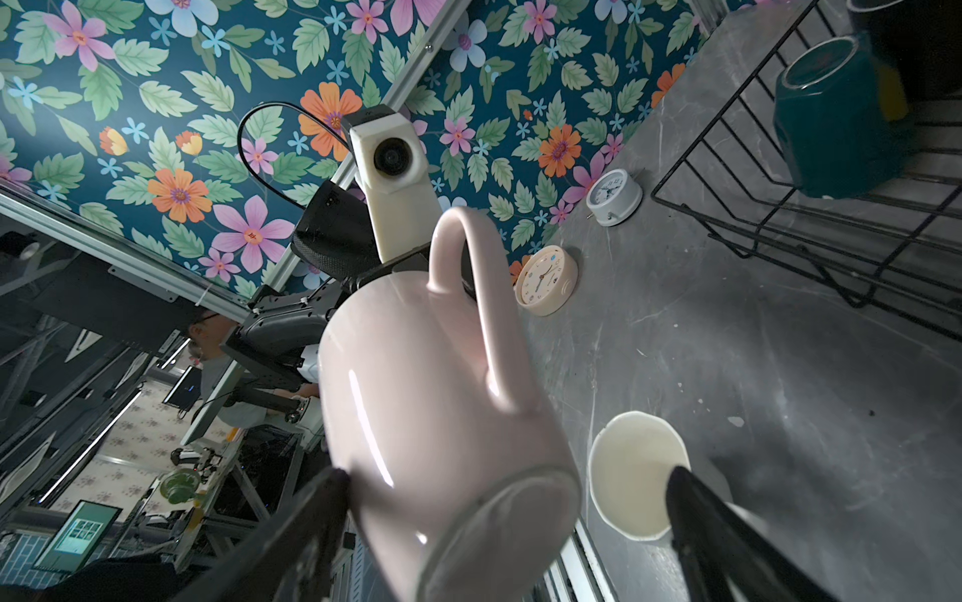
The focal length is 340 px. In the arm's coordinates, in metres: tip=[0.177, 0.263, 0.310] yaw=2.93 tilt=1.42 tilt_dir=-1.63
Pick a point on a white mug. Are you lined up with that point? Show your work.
White mug: pixel (635, 469)
Where the gripper would land if it went straight down: (499, 482)
Gap right in the picture ≈ -0.060 m (measured parallel to the ground, though from here the point appears right of the landing spot)
Gap up in the picture ≈ 0.093 m
Picture right, in the arm's axes = (cos(yaw), sin(yaw)) = (cos(2.93), sin(2.93)) = (-0.978, 0.210)
Picture up, in the arm's axes = (-sin(yaw), cos(yaw)) = (-0.210, -0.978)
Move = gap right · picture right + gap up · picture up = -0.060 · (-0.978, 0.210) + 0.093 · (-0.210, -0.978) = (0.039, -0.104) m
Target = tip + move = (0.177, 0.263) + (0.039, -0.104) = (0.216, 0.159) m
Distance to move = √(0.039² + (-0.104)²) = 0.111 m
Lined up (within 0.02 m)? 0.111 ≥ 0.02, so no
